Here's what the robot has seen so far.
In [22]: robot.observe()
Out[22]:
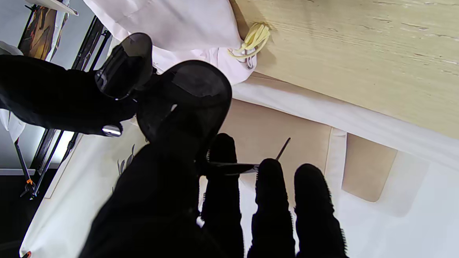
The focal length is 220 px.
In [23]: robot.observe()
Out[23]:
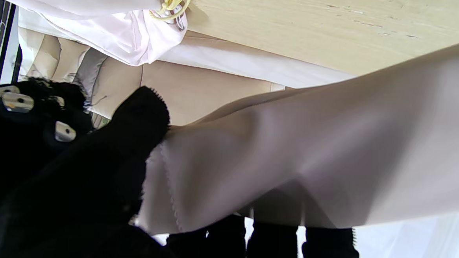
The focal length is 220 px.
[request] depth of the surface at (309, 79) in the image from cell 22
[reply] 45.4 centimetres
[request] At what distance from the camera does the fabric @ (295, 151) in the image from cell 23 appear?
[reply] 8.5 centimetres
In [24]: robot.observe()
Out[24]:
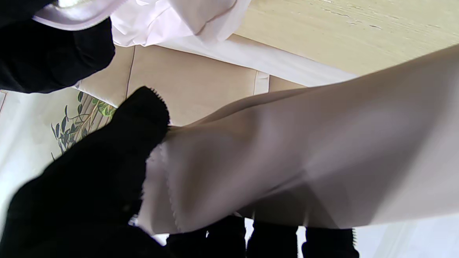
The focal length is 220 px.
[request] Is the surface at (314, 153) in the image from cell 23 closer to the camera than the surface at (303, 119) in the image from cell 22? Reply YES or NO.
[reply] YES
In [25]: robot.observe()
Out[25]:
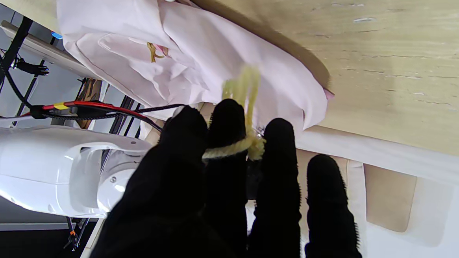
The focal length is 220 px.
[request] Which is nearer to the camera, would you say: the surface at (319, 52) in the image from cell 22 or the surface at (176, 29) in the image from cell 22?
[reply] The surface at (176, 29) in the image from cell 22
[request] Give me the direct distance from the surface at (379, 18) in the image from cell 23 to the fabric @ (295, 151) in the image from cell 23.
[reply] 22.9 centimetres
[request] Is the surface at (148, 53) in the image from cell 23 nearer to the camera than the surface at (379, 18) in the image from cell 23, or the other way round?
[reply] The surface at (379, 18) in the image from cell 23
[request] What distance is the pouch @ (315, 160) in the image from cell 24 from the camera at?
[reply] 9.4 centimetres
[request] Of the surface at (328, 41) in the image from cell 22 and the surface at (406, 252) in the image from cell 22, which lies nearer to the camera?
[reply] The surface at (328, 41) in the image from cell 22
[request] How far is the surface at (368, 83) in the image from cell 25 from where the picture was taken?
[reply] 29.0 centimetres
